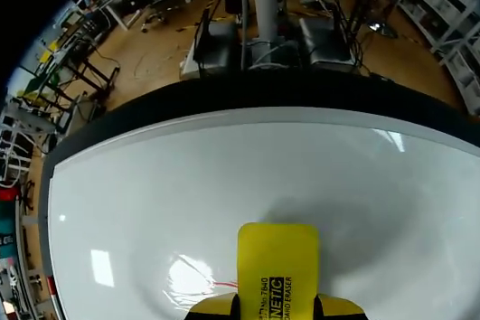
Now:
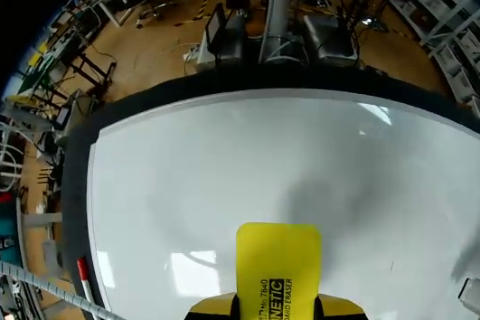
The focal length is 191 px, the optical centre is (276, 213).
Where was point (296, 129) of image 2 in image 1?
[172, 182]
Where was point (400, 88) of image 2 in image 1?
[370, 90]
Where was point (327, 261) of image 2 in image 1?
out of view
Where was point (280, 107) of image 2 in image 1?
[161, 150]
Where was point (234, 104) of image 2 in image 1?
[124, 151]
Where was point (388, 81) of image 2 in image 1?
[347, 81]
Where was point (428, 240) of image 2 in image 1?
out of view
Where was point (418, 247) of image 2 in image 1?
out of view
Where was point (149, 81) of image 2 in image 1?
[146, 89]
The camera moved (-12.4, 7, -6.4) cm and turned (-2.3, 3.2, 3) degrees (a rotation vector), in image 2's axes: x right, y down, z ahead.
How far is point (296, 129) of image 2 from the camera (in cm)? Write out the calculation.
Match in image 1: (172, 182)
Lens distortion: too large to triangulate
Depth by eye ~ 20.6 cm
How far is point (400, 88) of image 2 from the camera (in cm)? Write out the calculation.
Match in image 1: (370, 90)
Lens distortion: too large to triangulate
Depth by eye ~ 21.5 cm
